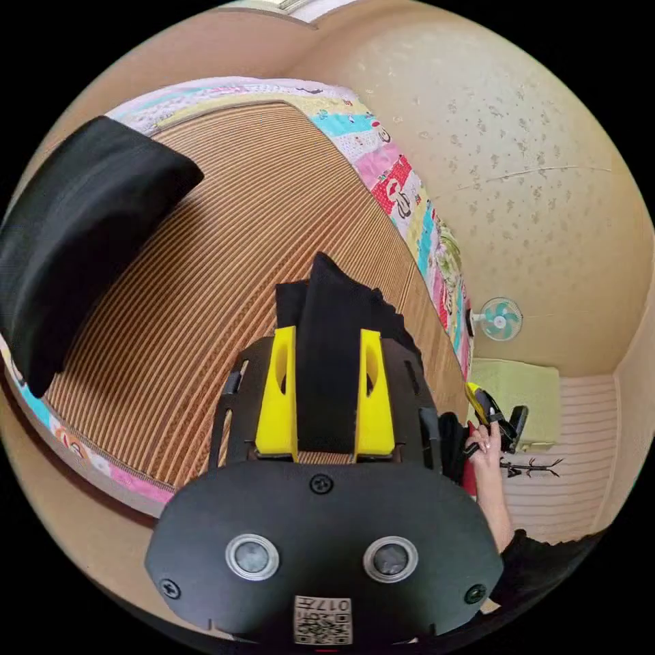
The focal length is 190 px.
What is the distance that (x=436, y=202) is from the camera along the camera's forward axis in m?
1.04

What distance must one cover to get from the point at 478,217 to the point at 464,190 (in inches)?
8.76

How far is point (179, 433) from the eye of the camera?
18.9 cm

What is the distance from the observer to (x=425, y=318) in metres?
0.72

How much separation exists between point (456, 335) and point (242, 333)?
50.57 inches

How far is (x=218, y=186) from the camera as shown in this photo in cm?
24.2

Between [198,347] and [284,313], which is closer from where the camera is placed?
[198,347]

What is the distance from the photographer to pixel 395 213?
643 mm

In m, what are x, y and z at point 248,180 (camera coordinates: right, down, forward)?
(-0.160, -0.292, 0.276)

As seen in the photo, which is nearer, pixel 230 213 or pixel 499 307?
pixel 230 213

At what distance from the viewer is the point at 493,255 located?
1109 mm

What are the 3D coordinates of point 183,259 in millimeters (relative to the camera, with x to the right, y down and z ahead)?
(-212, -106, 213)

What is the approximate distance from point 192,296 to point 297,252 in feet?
0.67

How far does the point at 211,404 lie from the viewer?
226 mm

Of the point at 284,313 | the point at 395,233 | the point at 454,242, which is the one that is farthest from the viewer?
the point at 454,242

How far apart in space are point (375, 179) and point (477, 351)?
2204 mm

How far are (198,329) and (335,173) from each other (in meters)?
0.53

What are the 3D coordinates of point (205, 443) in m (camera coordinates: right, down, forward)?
(-0.178, 0.153, 0.210)

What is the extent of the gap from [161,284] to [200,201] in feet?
0.50

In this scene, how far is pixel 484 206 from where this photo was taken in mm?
877

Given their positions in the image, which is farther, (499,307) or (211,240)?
(499,307)

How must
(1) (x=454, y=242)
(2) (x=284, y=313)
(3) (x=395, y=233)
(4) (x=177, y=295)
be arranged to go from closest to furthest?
(4) (x=177, y=295) < (2) (x=284, y=313) < (3) (x=395, y=233) < (1) (x=454, y=242)

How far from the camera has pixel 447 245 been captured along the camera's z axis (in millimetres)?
1035
